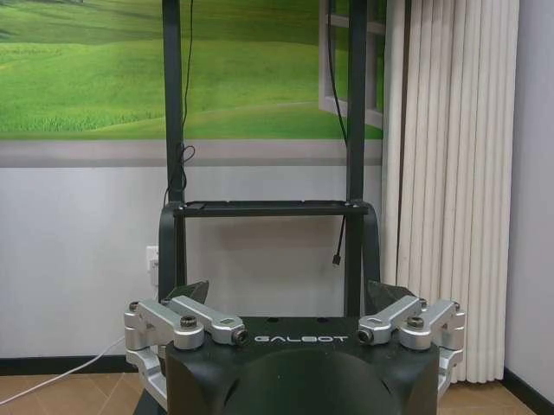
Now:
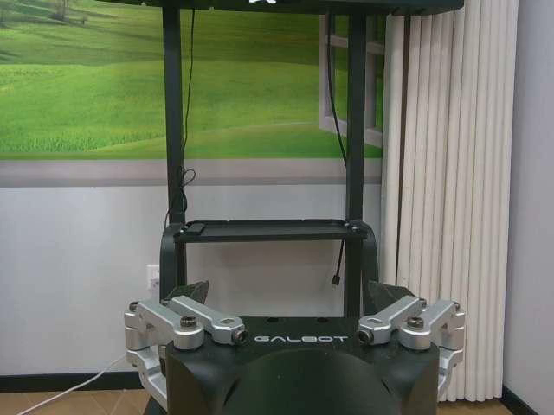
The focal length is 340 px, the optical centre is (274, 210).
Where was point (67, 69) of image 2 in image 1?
[66, 48]
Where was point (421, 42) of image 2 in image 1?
[422, 20]
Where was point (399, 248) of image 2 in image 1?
[400, 228]
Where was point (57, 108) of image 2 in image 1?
[56, 87]
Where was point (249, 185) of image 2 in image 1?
[249, 166]
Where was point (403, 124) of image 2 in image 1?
[404, 102]
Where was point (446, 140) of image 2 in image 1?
[447, 119]
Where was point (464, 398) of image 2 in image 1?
[465, 379]
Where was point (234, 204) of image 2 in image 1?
[233, 185]
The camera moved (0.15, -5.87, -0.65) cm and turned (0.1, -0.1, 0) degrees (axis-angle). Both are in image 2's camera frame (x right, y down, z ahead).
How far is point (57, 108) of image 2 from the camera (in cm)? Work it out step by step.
Same point in image 1: (56, 87)
Lens distortion: small
Without the rotation = (56, 87) rotated by (-0.1, 0.1, 0) degrees = (57, 88)
Disparity in y = 88 - 108 = -20 px
Pixels from centre = 88 - 210 = -122 px
Depth = (focal length * move down - pixels from centre * move ahead) / disparity = (340 * (-5.87) - (-122) * (-0.65)) / (-20) = (-1995.8 - 79.3) / (-20) = -2075.1 / (-20) = 103.8 cm
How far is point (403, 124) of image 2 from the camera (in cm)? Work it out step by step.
Same point in image 1: (404, 102)
Lens distortion: small
Without the rotation = (404, 102) rotated by (-0.1, 0.1, 0) degrees = (405, 103)
Disparity in y = 103 - 124 = -21 px
Pixels from centre = 103 - 210 = -107 px
Depth = (focal length * move down - pixels from centre * move ahead) / disparity = (340 * (-5.87) - (-107) * (-0.65)) / (-21) = (-1995.8 - 69.55) / (-21) = -2065.35 / (-21) = 98.3 cm
